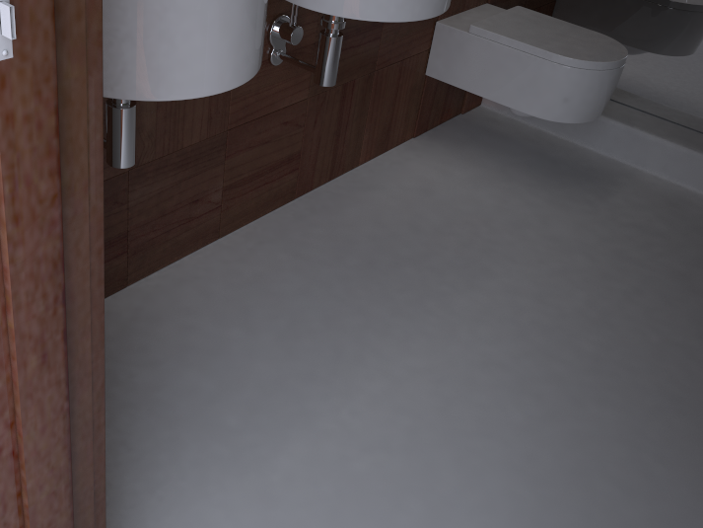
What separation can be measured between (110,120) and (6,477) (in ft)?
2.61

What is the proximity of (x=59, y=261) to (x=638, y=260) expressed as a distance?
2.01 meters

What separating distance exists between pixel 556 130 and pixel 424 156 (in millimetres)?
577

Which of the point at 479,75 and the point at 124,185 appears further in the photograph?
the point at 479,75

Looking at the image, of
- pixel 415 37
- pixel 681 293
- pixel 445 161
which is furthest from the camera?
pixel 445 161

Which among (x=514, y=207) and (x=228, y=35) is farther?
(x=514, y=207)

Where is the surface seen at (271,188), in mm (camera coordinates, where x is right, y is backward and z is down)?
(-219, -2383, -208)

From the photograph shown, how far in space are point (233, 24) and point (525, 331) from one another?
1164mm

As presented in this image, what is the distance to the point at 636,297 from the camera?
2359 millimetres

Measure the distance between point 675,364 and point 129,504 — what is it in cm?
132

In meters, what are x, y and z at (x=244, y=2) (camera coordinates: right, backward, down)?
(-0.16, -1.31, -0.40)

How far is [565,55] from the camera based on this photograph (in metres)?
2.55

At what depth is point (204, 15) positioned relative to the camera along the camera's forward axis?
4.16 ft

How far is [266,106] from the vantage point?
2196mm

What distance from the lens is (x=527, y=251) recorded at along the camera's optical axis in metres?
2.47

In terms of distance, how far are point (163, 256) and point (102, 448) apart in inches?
42.4

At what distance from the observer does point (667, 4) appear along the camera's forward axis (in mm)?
2917

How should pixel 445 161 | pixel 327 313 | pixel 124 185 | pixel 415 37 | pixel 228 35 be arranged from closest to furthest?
pixel 228 35 → pixel 124 185 → pixel 327 313 → pixel 415 37 → pixel 445 161

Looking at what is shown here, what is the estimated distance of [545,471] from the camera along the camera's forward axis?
178 cm

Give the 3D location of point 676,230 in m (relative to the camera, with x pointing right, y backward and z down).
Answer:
(0.98, -2.70, -0.10)

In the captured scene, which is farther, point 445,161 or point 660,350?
point 445,161

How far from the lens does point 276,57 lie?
6.95 feet

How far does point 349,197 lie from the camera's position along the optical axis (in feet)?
8.43
